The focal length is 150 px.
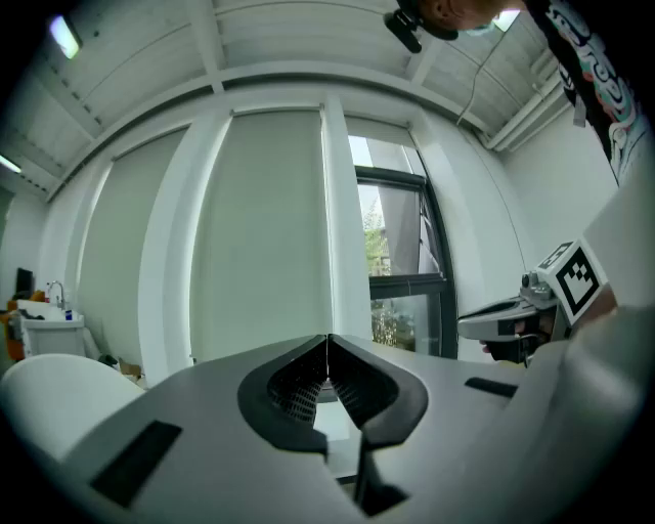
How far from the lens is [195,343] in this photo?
2.176 feet

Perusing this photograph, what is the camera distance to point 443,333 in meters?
0.99

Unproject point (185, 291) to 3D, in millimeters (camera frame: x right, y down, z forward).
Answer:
(-803, 169, 681)

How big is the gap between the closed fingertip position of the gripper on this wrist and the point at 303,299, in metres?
0.70

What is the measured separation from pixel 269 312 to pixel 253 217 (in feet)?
1.77

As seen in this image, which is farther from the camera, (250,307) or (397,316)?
(397,316)

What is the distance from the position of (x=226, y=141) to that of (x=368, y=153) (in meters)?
1.20

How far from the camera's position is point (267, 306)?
752mm

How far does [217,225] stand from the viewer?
0.79m

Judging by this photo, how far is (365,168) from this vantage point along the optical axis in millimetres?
1125

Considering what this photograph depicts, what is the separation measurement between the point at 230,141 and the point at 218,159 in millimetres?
192

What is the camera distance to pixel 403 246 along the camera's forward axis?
116.1 cm

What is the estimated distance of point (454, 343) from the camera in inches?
34.90

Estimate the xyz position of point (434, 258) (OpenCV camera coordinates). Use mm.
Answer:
(834, -23, 1077)

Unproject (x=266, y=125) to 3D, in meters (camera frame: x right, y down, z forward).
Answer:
(-0.501, -1.107, 0.964)

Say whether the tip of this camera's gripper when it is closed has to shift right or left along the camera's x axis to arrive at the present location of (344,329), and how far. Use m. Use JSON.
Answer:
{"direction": "right", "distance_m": 0.057}

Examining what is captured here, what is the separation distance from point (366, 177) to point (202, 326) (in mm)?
1530

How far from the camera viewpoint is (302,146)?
3.119 ft

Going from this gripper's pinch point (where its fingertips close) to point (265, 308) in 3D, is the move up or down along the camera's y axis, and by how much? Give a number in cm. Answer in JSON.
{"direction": "down", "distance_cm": 19.2}

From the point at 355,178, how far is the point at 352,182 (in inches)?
1.34

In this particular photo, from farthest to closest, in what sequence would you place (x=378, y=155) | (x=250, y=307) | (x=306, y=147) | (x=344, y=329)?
(x=378, y=155), (x=306, y=147), (x=250, y=307), (x=344, y=329)

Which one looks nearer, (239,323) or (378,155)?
(239,323)

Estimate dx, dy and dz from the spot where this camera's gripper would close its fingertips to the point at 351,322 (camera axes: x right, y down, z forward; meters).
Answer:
(0.086, 0.196, 0.485)

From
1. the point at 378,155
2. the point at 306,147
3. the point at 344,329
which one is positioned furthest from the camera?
the point at 378,155

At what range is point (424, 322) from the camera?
1.14m

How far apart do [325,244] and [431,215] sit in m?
0.93

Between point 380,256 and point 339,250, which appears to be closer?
point 339,250
